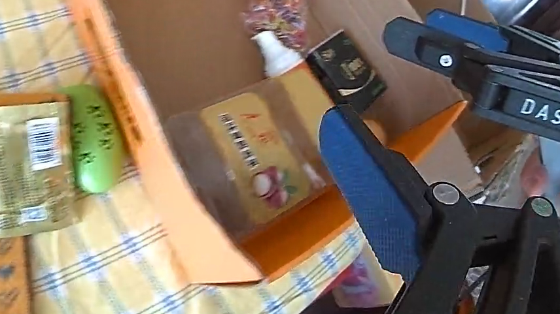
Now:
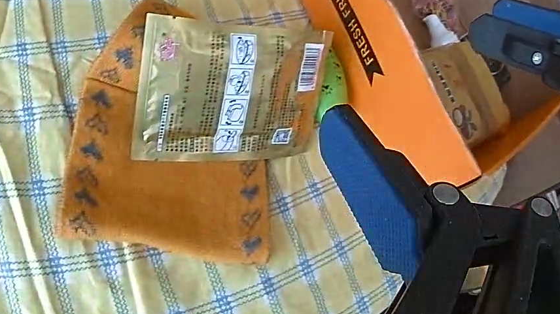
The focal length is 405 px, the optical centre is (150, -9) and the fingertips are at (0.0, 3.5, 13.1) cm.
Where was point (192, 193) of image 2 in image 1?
out of view
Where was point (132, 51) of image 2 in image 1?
out of view
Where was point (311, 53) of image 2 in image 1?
[40, 129]
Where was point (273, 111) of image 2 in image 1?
[11, 192]
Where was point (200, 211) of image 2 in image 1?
out of view
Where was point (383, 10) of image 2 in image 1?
[122, 73]
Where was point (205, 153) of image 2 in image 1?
out of view
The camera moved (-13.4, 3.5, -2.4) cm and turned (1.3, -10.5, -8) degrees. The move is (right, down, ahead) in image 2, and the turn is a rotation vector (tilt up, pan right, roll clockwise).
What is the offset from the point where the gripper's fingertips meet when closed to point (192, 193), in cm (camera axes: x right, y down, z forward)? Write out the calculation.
In image 1: out of view, so can't triangulate
Estimated depth ≈ 21.3 cm
Right of the camera ≈ 2.5 cm
Down from the camera ≈ 11.7 cm
Offset = (right, down, depth) - fingertips = (2.5, 11.7, 21.3) - (0.0, 3.5, 13.1) = (2.5, 8.2, 8.2) cm
Would closing now pinch that exact spot? no
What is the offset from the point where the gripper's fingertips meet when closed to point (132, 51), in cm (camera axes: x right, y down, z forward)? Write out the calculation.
In image 1: out of view, so can't triangulate
Estimated depth ≈ 22.7 cm
Right of the camera = (x - centre x) · depth / focal length = (132 - 150) · 22.7 / 405 = -1.0 cm
Down from the camera = (y - centre y) · depth / focal length = (51 - (-9)) · 22.7 / 405 = 3.4 cm
Offset = (right, down, depth) - fingertips = (-1.0, 3.4, 22.7) - (0.0, 3.5, 13.1) = (-1.0, -0.1, 9.6) cm
Would closing now pinch that exact spot? no
